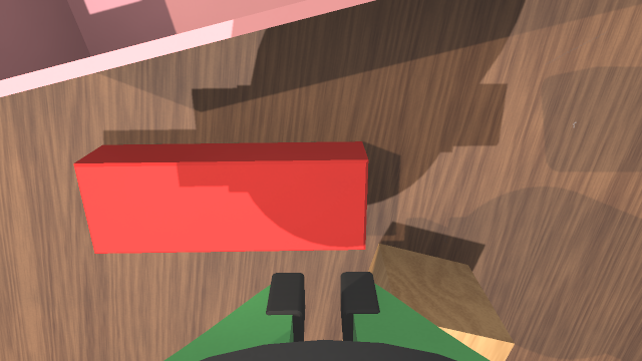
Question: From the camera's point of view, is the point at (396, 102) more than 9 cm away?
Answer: Yes

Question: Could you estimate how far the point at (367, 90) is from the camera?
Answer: Somewhere near 16.1 cm.

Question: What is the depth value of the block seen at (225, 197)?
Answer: Estimated at 15.0 cm.

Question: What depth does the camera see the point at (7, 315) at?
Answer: Depth: 19.7 cm.

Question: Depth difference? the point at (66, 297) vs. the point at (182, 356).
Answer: The point at (66, 297) is 11.2 cm farther back.

